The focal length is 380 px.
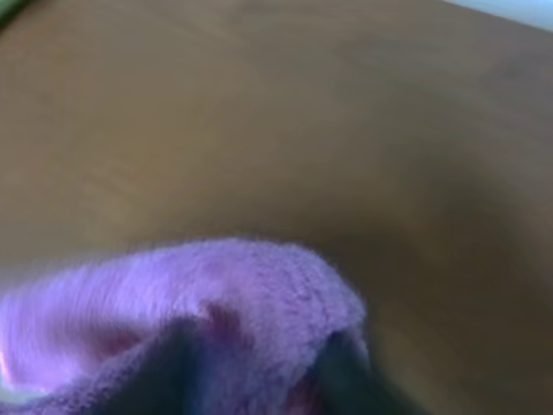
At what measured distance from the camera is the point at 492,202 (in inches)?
11.71

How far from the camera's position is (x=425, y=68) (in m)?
0.338

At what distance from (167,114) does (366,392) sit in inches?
11.02

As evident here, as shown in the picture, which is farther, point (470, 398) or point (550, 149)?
point (550, 149)

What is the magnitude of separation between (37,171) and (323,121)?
227 millimetres

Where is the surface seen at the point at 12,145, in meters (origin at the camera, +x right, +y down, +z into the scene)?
(-0.208, -0.048, 0.276)

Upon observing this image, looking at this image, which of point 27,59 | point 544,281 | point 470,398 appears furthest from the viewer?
point 27,59

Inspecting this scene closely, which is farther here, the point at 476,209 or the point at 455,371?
the point at 476,209

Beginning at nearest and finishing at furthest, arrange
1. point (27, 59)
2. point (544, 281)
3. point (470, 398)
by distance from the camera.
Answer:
point (470, 398) < point (544, 281) < point (27, 59)

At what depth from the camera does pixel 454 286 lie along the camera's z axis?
10.68 inches

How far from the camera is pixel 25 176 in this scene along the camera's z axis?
0.268m

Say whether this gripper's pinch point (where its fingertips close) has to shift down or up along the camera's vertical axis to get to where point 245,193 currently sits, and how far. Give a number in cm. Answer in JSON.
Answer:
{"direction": "up", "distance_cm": 4.5}

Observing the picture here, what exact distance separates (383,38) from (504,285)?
0.229 m

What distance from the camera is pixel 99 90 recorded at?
0.984 ft

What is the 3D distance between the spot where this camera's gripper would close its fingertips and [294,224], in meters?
0.184

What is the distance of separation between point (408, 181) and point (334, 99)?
0.296 ft

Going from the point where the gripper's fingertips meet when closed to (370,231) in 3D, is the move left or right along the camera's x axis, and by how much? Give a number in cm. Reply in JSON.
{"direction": "right", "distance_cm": 7.6}

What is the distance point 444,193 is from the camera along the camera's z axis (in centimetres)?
29.6

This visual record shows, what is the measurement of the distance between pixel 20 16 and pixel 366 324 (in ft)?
1.286

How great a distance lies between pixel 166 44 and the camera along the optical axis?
1.058 feet

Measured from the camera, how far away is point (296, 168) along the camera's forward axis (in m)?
0.292

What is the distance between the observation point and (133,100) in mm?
299

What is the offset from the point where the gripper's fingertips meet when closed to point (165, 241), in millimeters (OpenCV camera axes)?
(-72, -10, 168)

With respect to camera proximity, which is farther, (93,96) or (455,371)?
(93,96)

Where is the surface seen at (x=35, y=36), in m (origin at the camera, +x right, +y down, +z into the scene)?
(-0.215, -0.152, 0.313)

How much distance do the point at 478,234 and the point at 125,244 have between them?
0.258 meters

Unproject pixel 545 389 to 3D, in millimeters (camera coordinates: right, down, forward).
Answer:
(172, 117, 253)
